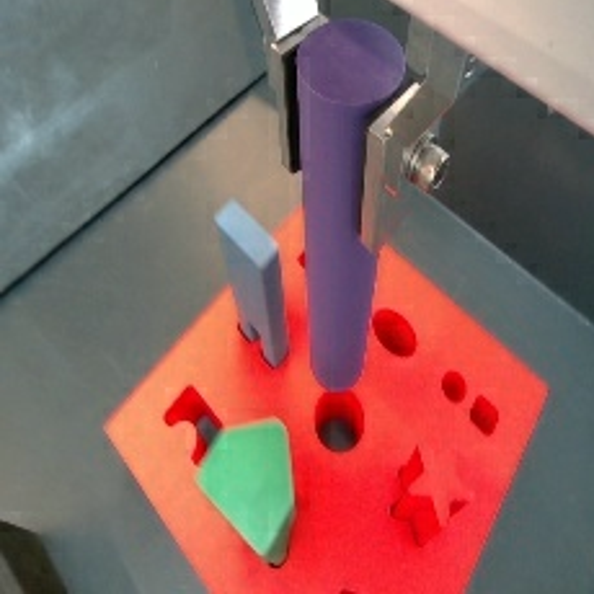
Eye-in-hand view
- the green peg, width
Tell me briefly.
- Around 3.8 cm, I'd say.
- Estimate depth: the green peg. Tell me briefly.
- Somewhere near 16.9 cm.
